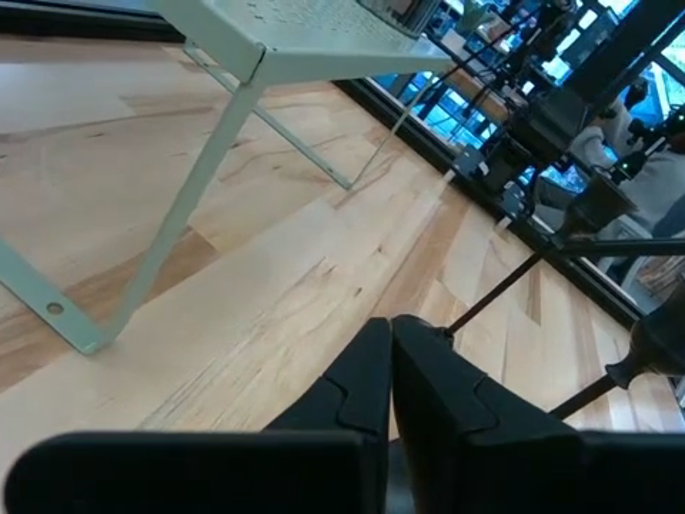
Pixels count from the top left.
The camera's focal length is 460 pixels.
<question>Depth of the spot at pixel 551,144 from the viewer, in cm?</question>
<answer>62.5 cm</answer>
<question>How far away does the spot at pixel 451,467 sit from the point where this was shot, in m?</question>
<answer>0.063 m</answer>
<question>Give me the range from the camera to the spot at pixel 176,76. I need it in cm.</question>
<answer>44.4 cm</answer>
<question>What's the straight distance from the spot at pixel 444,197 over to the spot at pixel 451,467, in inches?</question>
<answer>22.8 in</answer>
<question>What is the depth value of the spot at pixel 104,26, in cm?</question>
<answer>41.2 cm</answer>
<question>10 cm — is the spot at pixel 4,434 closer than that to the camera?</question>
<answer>nope</answer>
